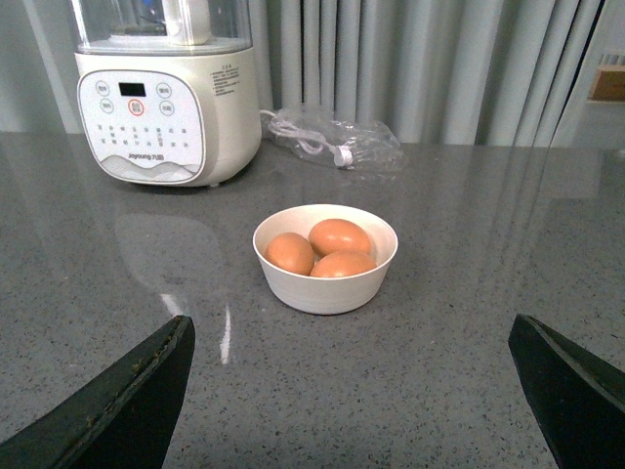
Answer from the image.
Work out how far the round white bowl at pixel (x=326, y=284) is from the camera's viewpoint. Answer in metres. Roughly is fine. Approximately 0.28 metres.
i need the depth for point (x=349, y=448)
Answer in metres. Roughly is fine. Point (x=349, y=448) sits about 0.22 metres away.
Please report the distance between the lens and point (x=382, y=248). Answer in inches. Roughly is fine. The depth is 13 inches.
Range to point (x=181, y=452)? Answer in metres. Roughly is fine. Estimated at 0.21 metres.
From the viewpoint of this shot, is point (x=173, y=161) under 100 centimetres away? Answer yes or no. Yes.
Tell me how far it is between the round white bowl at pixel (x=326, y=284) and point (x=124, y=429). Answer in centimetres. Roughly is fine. About 21 centimetres.
